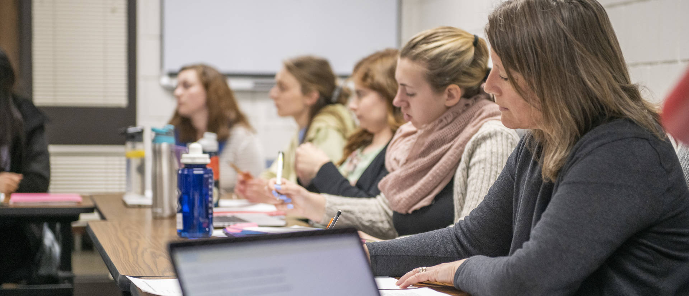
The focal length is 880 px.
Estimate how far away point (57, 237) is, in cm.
292.2
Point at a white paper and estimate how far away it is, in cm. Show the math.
Pixel: (280, 229)
Edges: (244, 228), (320, 228)
Span in pixels = 320 - 244 = 76 px
True span ~ 18.5 cm
Distance from the camera = focal length * true span / span in pixels = 880 * 18.5 / 76 = 214.2 cm
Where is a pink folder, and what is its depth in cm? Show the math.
Pixel: (45, 198)
Edges: (9, 198), (80, 198)
Span in pixels = 80 - 9 = 71 px
True span ~ 22.2 cm
Distance from the camera = focal length * true span / span in pixels = 880 * 22.2 / 71 = 275.2 cm
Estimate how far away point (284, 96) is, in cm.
352.0
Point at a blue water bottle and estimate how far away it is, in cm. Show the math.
Pixel: (195, 194)
Edges: (194, 238), (195, 143)
Span in pixels = sqrt((195 - 194)**2 + (238 - 143)**2) = 95 px
True span ~ 22.4 cm
Distance from the camera = focal length * true span / span in pixels = 880 * 22.4 / 95 = 207.5 cm
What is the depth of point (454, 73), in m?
2.229
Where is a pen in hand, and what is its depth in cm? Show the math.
Pixel: (280, 181)
Edges: (277, 152), (287, 208)
Span in pixels = sqrt((287 - 277)**2 + (208 - 152)**2) = 57 px
True span ~ 15.4 cm
Distance from the camera = focal length * true span / span in pixels = 880 * 15.4 / 57 = 237.8 cm
